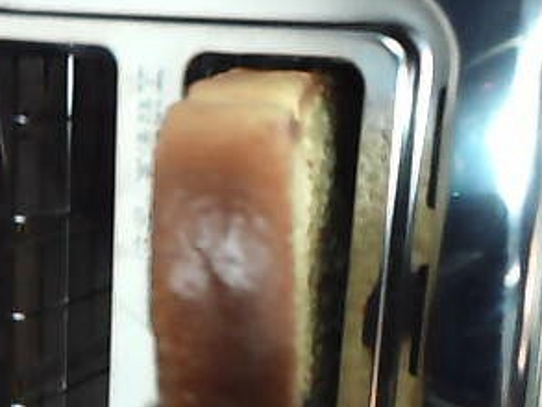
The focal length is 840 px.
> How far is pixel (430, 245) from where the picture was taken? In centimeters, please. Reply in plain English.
Roughly 14.5cm from the viewpoint.
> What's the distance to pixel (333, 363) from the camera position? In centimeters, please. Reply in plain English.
Looks like 15.9cm.
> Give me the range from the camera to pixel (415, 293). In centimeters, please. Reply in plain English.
The depth is 14.7cm.
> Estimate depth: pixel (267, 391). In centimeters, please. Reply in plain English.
Maybe 9.5cm.
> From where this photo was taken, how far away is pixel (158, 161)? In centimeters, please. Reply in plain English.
Close to 9.5cm.
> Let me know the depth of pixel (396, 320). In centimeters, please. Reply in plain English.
I'd say 14.9cm.
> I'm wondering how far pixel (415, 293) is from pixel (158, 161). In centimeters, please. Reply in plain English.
Straight line: 6.8cm.
